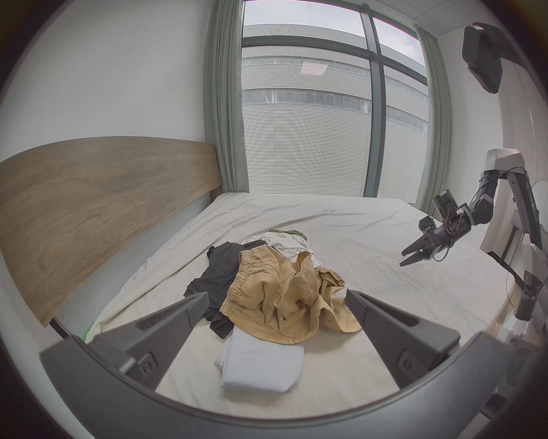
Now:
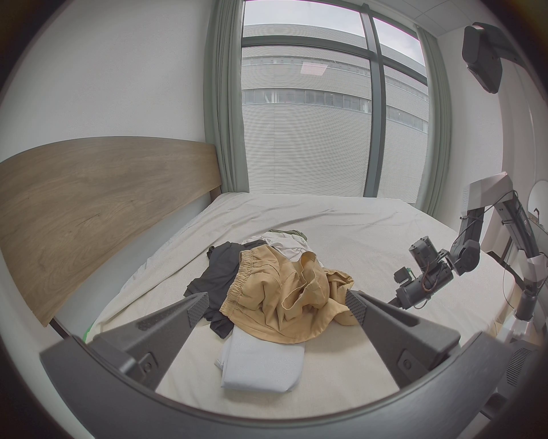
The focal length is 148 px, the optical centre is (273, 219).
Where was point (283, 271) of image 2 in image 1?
[283, 271]
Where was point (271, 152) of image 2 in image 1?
[271, 152]
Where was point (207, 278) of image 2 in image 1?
[206, 278]
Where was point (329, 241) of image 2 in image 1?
[328, 241]
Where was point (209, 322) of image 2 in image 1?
[209, 322]
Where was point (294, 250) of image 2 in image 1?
[293, 250]
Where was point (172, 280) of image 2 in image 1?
[172, 280]
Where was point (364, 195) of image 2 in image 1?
[364, 195]
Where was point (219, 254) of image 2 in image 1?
[219, 254]
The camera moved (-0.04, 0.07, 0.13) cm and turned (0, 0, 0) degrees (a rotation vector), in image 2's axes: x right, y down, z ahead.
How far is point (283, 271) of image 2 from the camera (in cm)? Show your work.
Match in image 1: (283, 271)
Lens distortion: small
Corrected for the turn = (283, 271) rotated by (0, 0, 0) degrees = (283, 271)
Parallax in x = 283 - 283 = 0 px, too small to triangulate
Depth by eye ≈ 35.8 cm
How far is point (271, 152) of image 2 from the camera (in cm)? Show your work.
Match in image 1: (271, 152)
Lens distortion: small
Corrected for the turn = (271, 152) rotated by (0, 0, 0) degrees = (271, 152)
Parallax in x = 271 - 271 = 0 px, too small to triangulate
Depth by eye ≈ 140.2 cm
